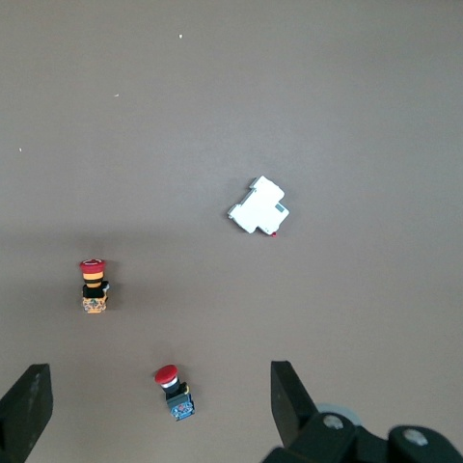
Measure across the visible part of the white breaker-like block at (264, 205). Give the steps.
True size ~ 7.8 cm
Edge pixels: (246, 229), (279, 187)
Size in the image = sqrt((279 - 246)**2 + (229 - 187)**2) = 53 px
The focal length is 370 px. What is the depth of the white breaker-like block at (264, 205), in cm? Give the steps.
Distance = focal length * true size / size in the image = 370 * 7.8 / 53 = 54.5 cm
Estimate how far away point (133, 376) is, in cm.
60.0
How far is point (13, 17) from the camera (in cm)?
54.2
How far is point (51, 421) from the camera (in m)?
0.606
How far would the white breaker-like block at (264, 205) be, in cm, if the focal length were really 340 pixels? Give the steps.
Distance = focal length * true size / size in the image = 340 * 7.8 / 53 = 50.0 cm
